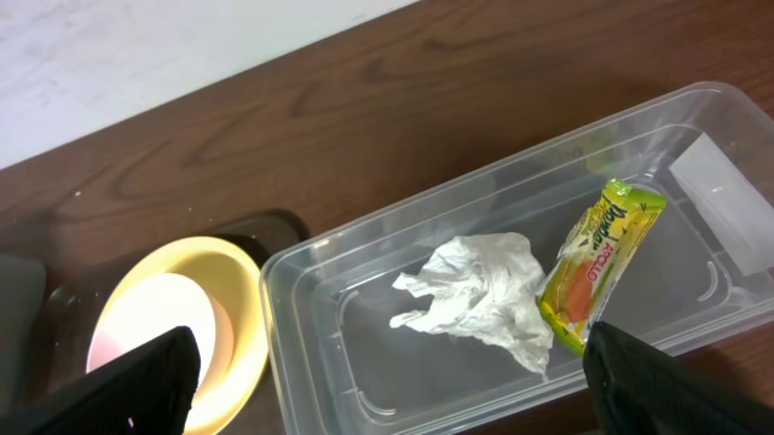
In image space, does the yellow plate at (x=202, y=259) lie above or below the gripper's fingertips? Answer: above
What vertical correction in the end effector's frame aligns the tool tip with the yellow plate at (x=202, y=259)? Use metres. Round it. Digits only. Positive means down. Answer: 0.13
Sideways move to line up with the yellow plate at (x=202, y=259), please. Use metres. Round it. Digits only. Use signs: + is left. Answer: 0.18
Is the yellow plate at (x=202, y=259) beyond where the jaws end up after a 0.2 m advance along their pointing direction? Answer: yes
